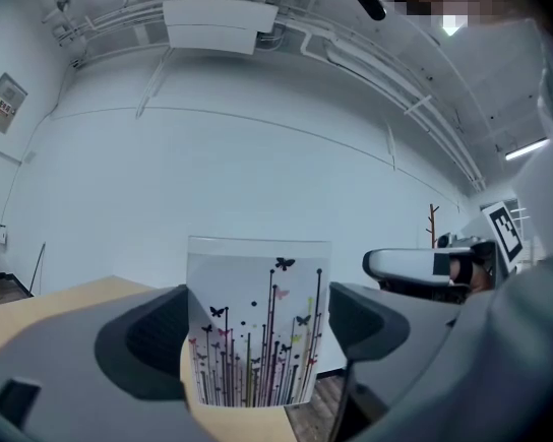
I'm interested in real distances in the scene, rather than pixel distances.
Q: Find the distance between the spot at [315, 166] and the spot at [381, 214]. Reply in plain English.
A: It's about 782 mm.
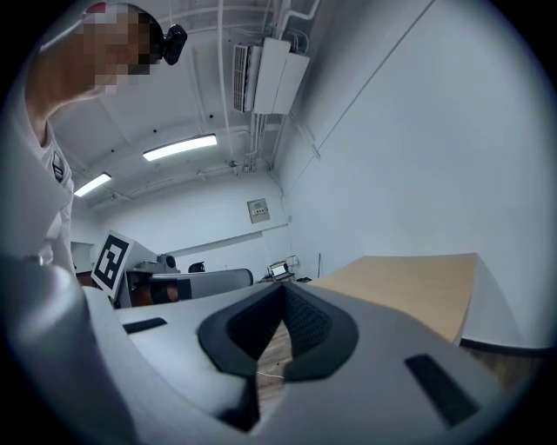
Q: Find the distance between the spot at [214, 193] and the spot at [336, 176]. Reply in plain English.
A: It's about 2595 mm.
